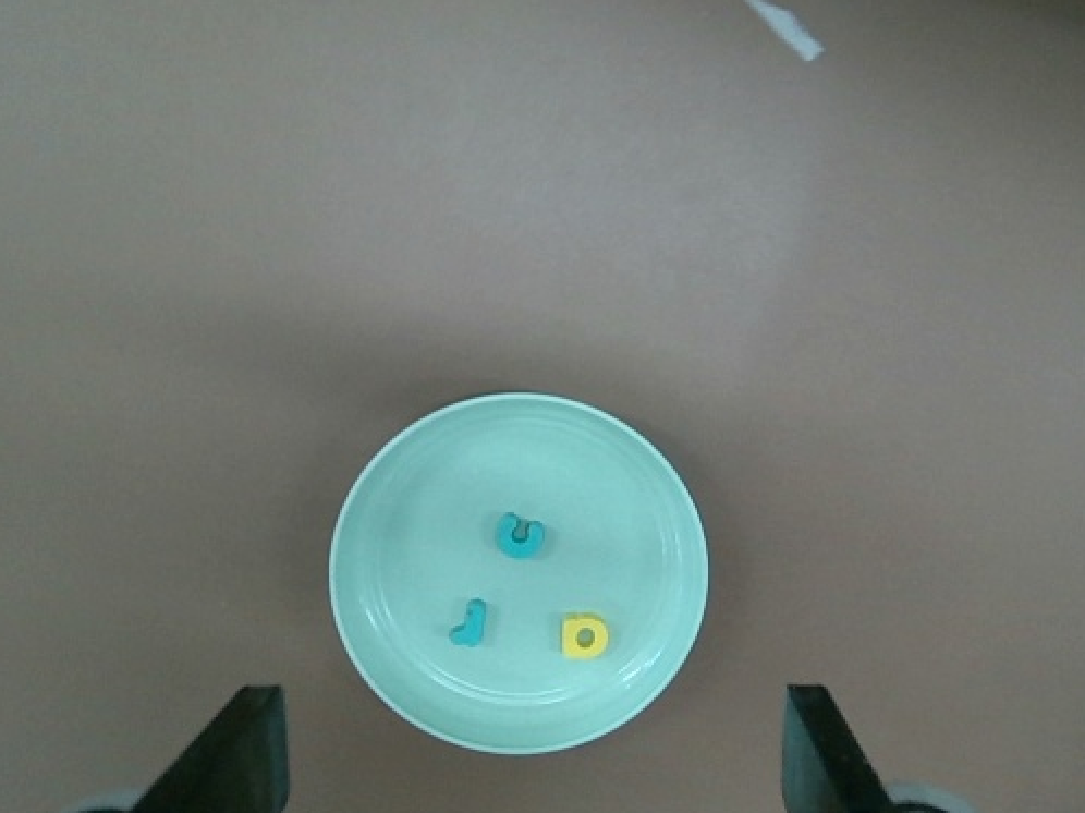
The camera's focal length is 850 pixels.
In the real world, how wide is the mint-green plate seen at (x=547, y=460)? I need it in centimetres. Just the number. 19.7
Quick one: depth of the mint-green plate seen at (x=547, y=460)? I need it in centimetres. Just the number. 45.5
